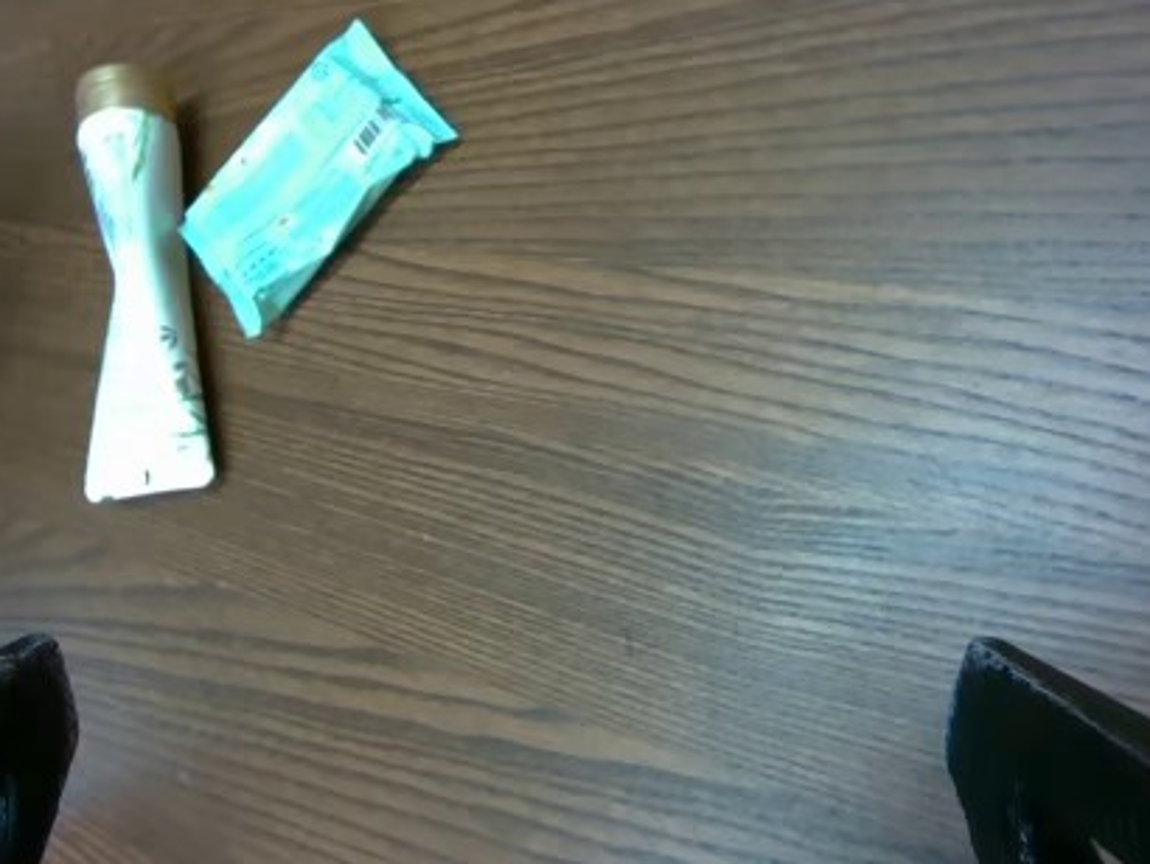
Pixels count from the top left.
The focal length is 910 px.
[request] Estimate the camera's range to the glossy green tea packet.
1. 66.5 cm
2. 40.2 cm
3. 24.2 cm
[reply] 2
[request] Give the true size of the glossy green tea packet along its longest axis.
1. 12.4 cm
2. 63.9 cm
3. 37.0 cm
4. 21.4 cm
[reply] 1
